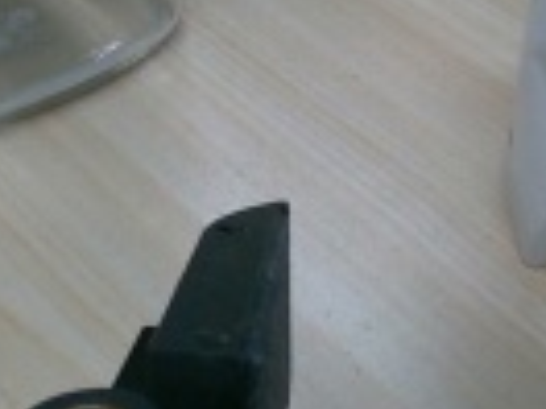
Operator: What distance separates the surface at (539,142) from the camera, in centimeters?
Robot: ~15.5 cm
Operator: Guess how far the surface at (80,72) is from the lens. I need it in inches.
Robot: ~8.2 in
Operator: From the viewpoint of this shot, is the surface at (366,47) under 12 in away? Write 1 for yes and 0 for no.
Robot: 1
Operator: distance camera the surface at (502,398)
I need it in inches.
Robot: ~6.2 in
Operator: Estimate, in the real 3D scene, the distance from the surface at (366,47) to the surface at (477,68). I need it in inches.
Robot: ~1.1 in
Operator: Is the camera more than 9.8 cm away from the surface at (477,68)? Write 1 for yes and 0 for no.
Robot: 1
